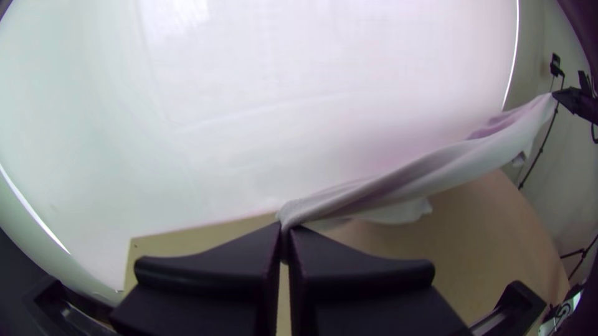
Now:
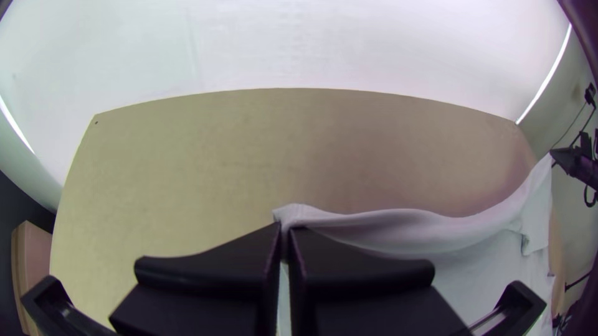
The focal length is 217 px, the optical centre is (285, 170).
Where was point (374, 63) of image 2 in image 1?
[326, 178]
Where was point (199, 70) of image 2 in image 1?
[205, 210]
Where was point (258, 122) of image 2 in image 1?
hidden
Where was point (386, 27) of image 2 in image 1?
[327, 152]
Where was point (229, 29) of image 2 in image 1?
[219, 186]
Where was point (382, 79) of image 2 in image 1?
[336, 185]
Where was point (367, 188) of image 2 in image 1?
hidden
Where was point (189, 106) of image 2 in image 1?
[205, 238]
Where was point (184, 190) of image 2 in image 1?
hidden
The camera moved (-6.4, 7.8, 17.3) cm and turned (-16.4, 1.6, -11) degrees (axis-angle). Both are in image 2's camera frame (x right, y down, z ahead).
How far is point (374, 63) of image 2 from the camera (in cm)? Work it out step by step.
Match in image 1: (326, 178)
Lens distortion: too large to triangulate
Depth: about 31.4 cm
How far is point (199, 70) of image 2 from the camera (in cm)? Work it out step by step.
Match in image 1: (205, 210)
Lens distortion: too large to triangulate
Depth: about 28.8 cm
